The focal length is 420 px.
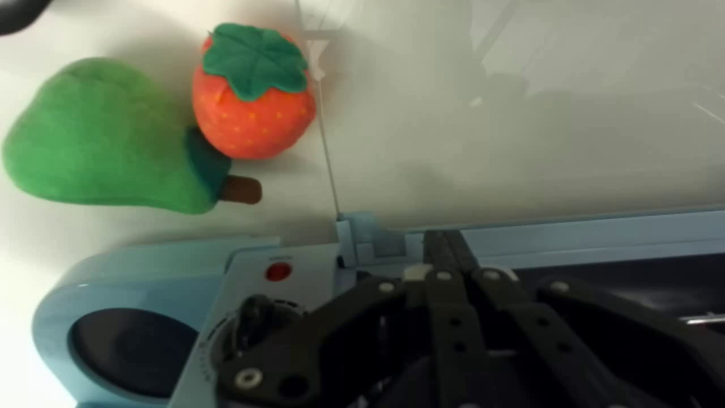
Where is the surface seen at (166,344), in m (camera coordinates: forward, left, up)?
(0.246, 0.117, -0.083)

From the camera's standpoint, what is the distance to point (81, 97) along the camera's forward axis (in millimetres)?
158

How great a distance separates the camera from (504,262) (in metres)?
0.21

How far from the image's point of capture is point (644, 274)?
0.23 m

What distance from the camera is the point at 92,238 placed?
25.5 centimetres

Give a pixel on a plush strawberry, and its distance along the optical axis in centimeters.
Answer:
(255, 119), 16.0 centimeters

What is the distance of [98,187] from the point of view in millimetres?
164

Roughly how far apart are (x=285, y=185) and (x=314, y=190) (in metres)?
0.02

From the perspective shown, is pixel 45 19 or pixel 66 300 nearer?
pixel 45 19

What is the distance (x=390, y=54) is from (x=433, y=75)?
0.02m

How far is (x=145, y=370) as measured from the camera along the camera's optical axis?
0.26 meters

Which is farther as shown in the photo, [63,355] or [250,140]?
[63,355]

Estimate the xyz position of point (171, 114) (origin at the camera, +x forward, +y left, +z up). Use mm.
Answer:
(179, 83, 39)

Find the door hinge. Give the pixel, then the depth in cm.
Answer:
(354, 238), 20.8 cm

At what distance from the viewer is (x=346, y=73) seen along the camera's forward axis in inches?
7.74

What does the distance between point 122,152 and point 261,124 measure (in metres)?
0.06

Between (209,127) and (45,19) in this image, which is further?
(45,19)

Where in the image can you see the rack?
(703, 319)

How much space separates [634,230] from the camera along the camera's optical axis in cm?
21.2

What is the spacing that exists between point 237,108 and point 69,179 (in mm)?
71
